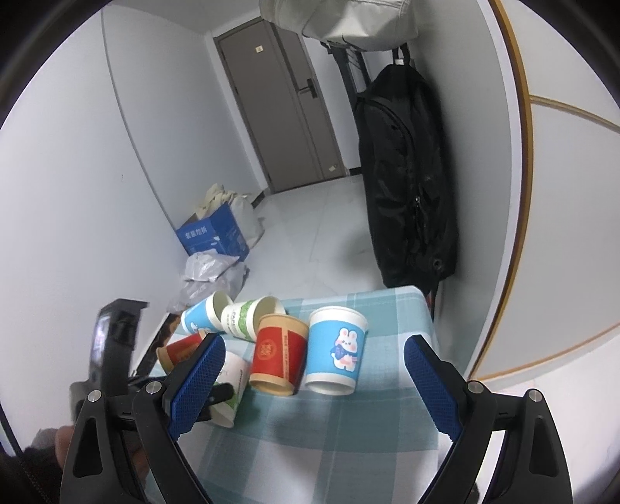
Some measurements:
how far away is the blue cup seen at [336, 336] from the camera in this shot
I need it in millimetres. 244 millimetres
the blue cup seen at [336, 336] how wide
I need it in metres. 0.059 metres
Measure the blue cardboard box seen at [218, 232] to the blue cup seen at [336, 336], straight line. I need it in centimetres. 124.1 centimetres
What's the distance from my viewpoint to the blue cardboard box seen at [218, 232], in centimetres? 130.0 centimetres
